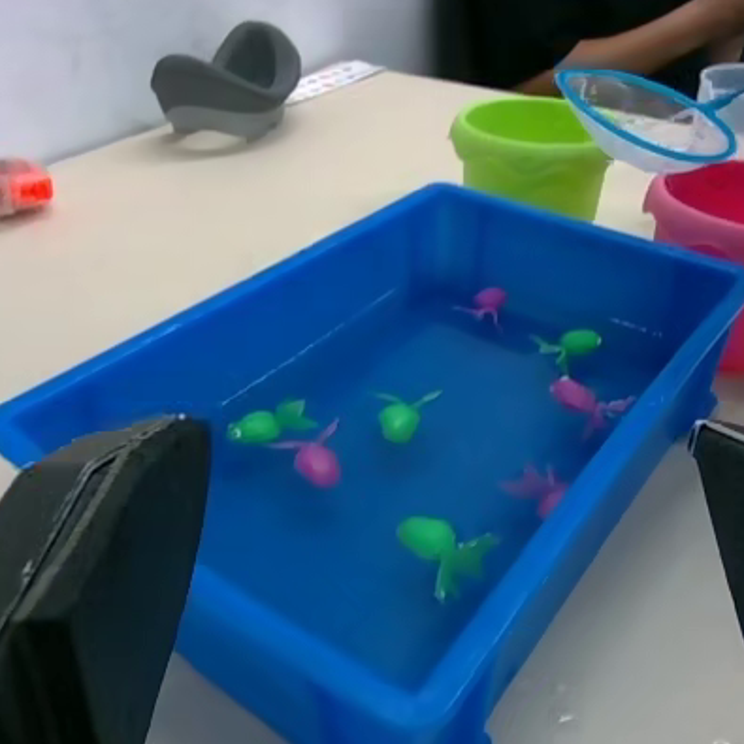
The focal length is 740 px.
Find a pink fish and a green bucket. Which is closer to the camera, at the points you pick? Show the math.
Pink fish: pixel (317, 466), depth ≈ 32.1 cm
Green bucket: pixel (522, 147), depth ≈ 46.1 cm
Comparison: 32.1 < 46.1
Answer: pink fish
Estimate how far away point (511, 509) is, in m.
0.317
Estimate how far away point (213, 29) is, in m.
0.832
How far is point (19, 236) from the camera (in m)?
0.589
